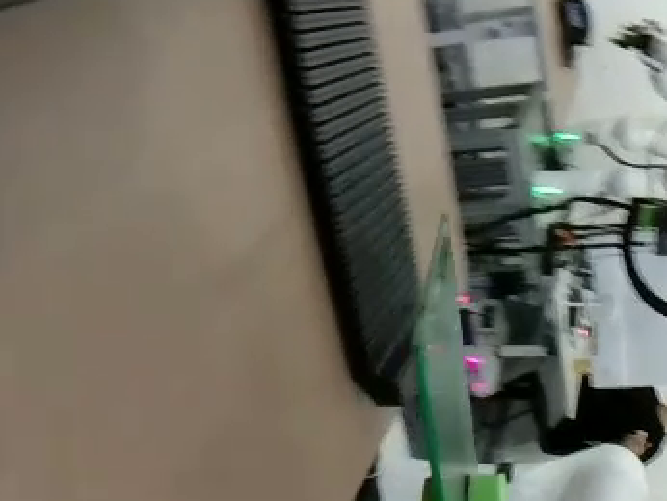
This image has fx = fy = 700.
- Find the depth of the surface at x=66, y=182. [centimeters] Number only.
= 35.4
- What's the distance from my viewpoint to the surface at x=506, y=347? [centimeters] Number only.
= 275.0
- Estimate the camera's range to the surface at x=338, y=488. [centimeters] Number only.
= 61.4
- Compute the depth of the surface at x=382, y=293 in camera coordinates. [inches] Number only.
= 27.0
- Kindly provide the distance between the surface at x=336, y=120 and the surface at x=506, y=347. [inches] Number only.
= 90.7
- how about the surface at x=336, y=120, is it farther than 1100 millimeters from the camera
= No.
